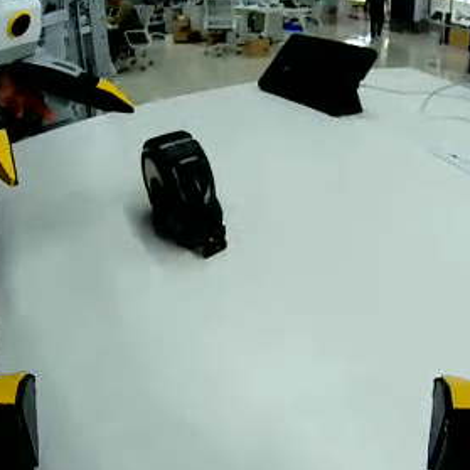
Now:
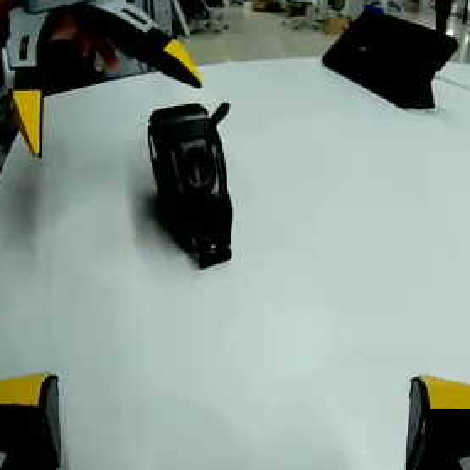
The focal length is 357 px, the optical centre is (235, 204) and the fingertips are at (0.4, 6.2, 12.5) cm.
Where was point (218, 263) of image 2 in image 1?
[218, 252]
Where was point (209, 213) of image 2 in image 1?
[204, 214]
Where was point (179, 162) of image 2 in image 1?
[180, 176]
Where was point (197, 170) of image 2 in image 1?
[197, 181]
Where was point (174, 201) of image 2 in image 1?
[177, 207]
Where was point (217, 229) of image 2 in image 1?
[212, 226]
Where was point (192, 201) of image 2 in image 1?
[191, 207]
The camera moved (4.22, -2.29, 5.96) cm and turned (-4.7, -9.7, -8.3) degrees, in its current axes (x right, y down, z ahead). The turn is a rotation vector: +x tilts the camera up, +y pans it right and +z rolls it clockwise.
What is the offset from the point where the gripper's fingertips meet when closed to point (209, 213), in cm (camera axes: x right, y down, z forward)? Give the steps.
Same point in image 1: (204, 214)
Lens distortion: small
With the camera's turn undone = (204, 214) rotated by (4.7, 9.7, 8.3) degrees = (265, 185)
Disparity in x = 265 − 209 = 56 px
Pixels from centre = 265 − 235 = 30 px
Depth = (focal length × move right − pixels from centre × move ahead) / disparity = (357 × 4.22 − 30 × 5.96) / 56 = (1506.54 − 178.8) / 56 = 1327.74 / 56 = 23.7 cm
Right of the camera = (x − centre x) × depth / focal length = (209 − 235) × 23.7 / 357 = -1.7 cm
Down from the camera = (y − centre y) × depth / focal length = (213 − 204) × 23.7 / 357 = 0.6 cm
From the fingertips = (right, down, depth) − fingertips = (-1.7, 0.6, 23.7) − (0.4, 6.2, 12.5) = (-2.1, -5.6, 11.2) cm
If I closed now, would that point be between the fingertips? no
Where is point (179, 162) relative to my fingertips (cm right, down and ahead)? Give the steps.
Same point in image 1: (180, 176)
Lens distortion: small
With the camera's turn undone = (180, 176) rotated by (4.7, 9.7, 8.3) degrees = (247, 143)
Disparity in x = 247 − 179 = 68 px
Pixels from centre = 247 − 235 = 12 px
Depth = (focal length × move right − pixels from centre × move ahead) / disparity = (357 × 4.22 − 12 × 5.96) / 68 = (1506.54 − 71.52) / 68 = 1435.02 / 68 = 21.1 cm
Right of the camera = (x − centre x) × depth / focal length = (179 − 235) × 21.1 / 357 = -3.3 cm
Down from the camera = (y − centre y) × depth / focal length = (162 − 204) × 21.1 / 357 = -2.5 cm
From the fingertips = (right, down, depth) − fingertips = (-3.3, -2.5, 21.1) − (0.4, 6.2, 12.5) = (-3.7, -8.7, 8.6) cm
If I closed now, would that point be between the fingertips? no
